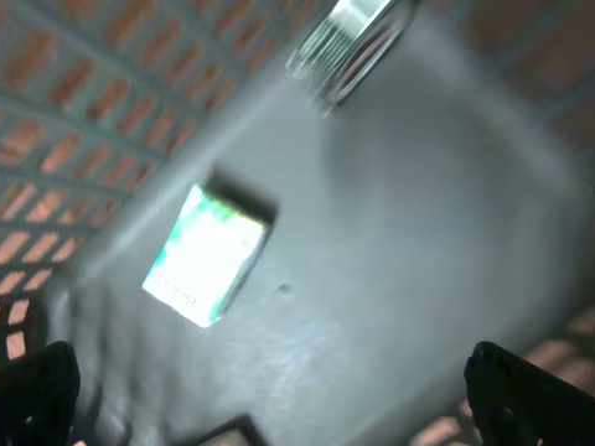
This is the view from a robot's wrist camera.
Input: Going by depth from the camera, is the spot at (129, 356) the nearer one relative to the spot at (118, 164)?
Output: no
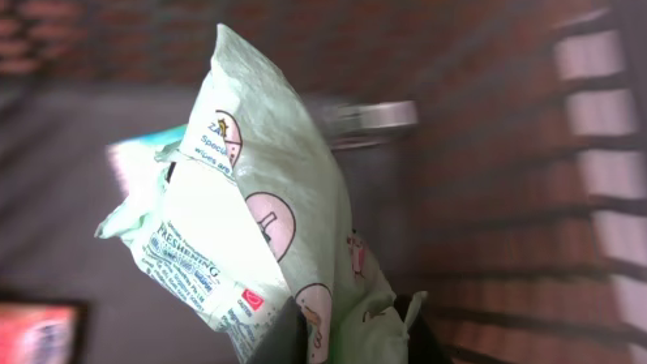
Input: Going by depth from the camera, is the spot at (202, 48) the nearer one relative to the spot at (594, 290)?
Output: no
